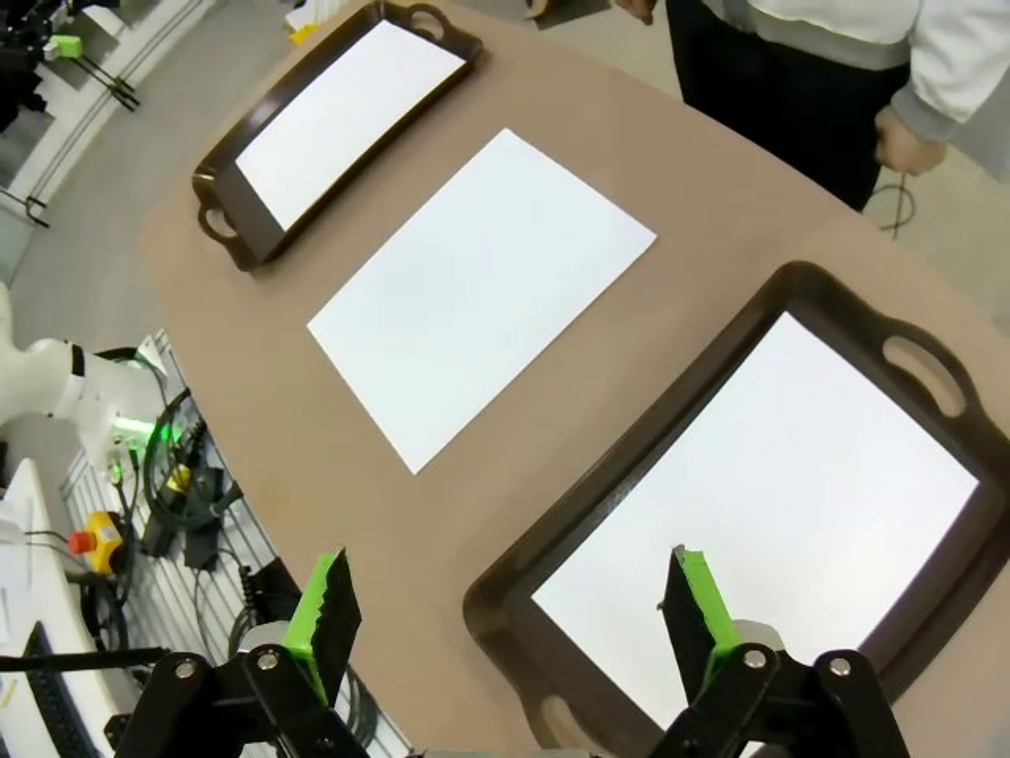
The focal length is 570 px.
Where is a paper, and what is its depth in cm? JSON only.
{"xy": [516, 243], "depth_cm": 51.4}
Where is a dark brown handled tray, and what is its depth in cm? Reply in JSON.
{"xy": [232, 217], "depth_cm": 66.6}
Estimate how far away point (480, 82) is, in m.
0.590
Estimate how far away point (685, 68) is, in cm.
65.9
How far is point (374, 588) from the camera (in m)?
0.472
